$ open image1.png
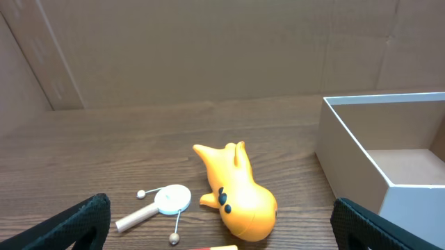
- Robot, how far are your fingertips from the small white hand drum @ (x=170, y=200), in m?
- 0.235 metres.
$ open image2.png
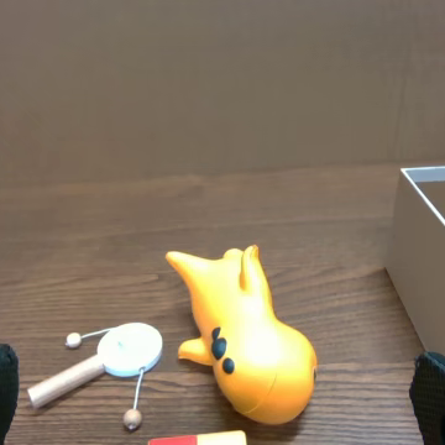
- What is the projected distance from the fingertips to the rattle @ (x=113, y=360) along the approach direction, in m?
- 0.154 metres.
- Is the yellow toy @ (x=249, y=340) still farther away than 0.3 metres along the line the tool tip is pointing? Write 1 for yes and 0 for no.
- 0
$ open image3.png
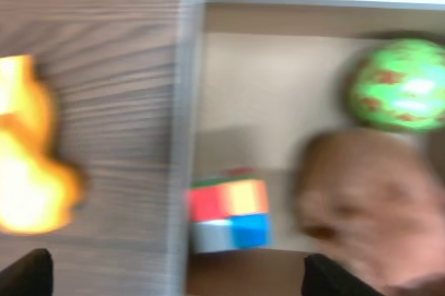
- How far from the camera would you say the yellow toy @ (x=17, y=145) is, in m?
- 0.255 metres.
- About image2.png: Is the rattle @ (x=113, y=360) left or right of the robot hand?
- Left.
